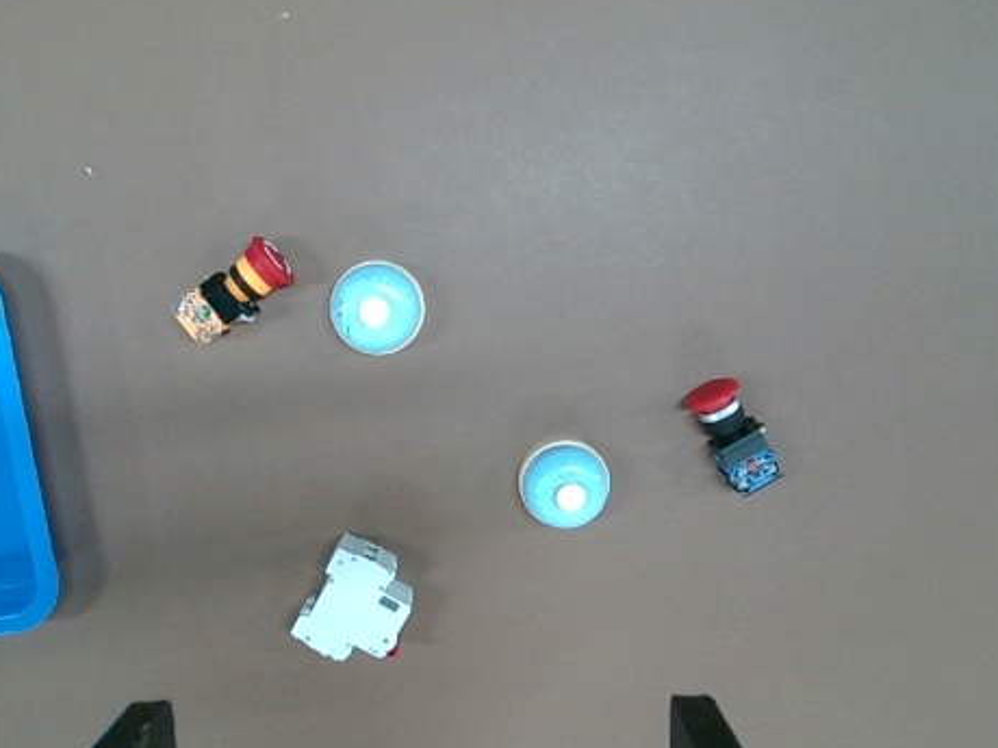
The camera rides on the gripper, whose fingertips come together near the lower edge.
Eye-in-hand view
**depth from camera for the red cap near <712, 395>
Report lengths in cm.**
57.4

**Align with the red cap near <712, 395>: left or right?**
right

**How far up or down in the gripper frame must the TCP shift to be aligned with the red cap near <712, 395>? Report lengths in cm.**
2.1 up

